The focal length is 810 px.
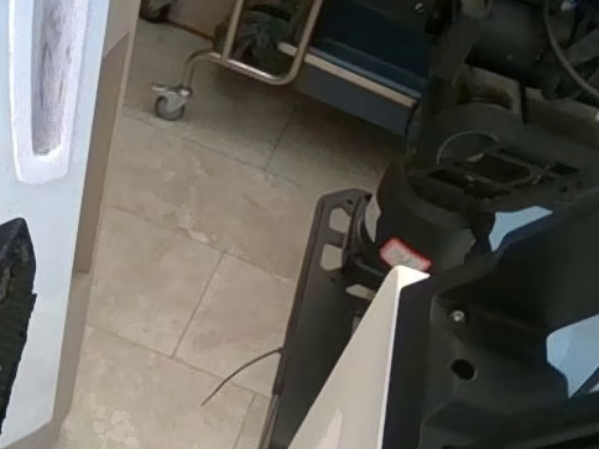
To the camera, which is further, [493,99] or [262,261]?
[262,261]

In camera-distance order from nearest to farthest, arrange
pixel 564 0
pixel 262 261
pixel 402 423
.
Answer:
pixel 402 423 < pixel 564 0 < pixel 262 261

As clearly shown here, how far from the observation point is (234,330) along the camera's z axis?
5.376 feet

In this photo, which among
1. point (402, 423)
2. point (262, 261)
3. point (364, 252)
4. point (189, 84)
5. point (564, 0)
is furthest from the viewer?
point (189, 84)

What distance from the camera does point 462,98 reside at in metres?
0.528

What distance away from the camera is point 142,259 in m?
1.689

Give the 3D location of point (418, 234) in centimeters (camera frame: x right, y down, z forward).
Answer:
(9.0, 0.8, 61.3)

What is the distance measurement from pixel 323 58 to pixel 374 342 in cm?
172.7

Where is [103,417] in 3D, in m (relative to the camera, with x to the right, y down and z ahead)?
(-0.349, 0.343, 1.404)

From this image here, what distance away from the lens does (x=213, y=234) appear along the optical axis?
5.935 ft

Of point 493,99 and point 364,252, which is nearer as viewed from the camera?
point 493,99

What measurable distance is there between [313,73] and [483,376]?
5.823 ft

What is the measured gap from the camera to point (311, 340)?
59.3 centimetres

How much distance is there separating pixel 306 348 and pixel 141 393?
95.0 centimetres

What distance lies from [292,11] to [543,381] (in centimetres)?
185.7

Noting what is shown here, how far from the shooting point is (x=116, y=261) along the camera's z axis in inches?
65.37

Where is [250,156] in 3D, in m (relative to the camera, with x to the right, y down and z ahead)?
(-0.124, -0.170, 2.036)

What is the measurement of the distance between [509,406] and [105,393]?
4.203ft

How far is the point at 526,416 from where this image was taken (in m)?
0.238

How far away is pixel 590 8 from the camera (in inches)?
19.63

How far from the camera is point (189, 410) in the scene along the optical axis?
4.840ft

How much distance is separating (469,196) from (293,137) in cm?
158.2
